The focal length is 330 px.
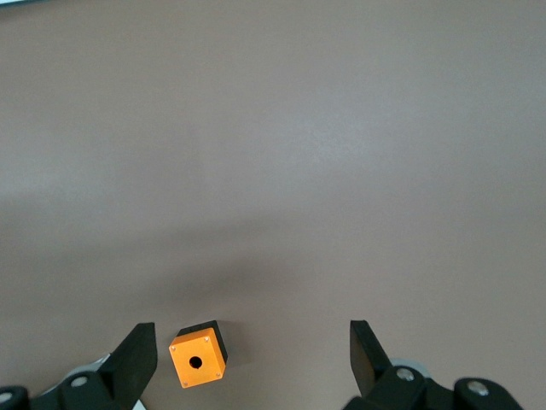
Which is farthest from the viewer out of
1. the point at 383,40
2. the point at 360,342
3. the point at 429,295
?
the point at 429,295

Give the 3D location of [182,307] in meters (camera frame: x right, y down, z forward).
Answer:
(-0.170, 0.185, 0.606)

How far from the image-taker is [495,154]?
0.565m

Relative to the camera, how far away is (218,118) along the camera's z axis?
57.1 centimetres

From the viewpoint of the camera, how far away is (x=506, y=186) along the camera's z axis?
0.570 meters

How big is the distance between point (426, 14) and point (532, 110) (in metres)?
0.244

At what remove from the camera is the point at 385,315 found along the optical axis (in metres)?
0.598

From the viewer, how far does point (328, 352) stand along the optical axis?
60.8 centimetres

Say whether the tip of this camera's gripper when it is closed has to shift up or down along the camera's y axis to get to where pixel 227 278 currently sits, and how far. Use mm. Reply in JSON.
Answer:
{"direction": "down", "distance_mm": 70}

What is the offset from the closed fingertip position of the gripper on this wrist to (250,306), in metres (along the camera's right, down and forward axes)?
(-0.034, 0.123, 0.439)

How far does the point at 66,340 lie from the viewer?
618 millimetres

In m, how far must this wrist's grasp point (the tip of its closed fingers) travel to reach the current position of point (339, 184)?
0.442

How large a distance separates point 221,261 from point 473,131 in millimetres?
496

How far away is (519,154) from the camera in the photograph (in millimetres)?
564

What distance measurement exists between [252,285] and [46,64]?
0.529 metres

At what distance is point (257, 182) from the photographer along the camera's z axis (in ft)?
1.903

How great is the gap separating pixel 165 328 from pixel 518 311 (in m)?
0.644

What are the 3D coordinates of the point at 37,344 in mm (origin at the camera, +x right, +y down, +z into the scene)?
(-451, 262, 620)

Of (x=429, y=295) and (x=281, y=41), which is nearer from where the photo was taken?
(x=281, y=41)

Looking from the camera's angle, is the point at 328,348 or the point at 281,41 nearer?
the point at 281,41

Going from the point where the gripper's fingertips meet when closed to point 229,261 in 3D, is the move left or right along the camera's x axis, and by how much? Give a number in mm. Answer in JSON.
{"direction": "left", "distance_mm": 71}

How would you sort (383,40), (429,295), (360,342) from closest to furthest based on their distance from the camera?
(360,342) < (383,40) < (429,295)

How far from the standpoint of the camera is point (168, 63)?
56.4cm

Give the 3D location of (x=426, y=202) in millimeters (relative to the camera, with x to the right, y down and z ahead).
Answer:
(266, -6, 577)

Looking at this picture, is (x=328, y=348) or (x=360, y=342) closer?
(x=360, y=342)

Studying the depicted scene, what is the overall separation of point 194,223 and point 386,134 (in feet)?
1.209

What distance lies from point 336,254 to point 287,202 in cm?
12.7
